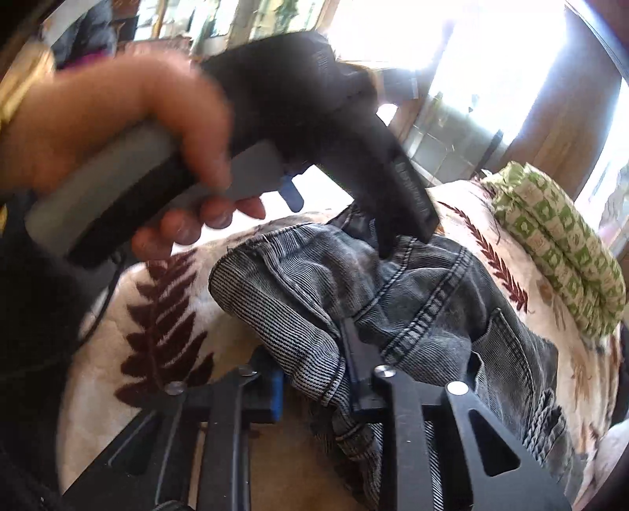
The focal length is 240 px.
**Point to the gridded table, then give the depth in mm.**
No gridded table visible

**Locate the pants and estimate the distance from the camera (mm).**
column 433, row 299, 137 millimeters

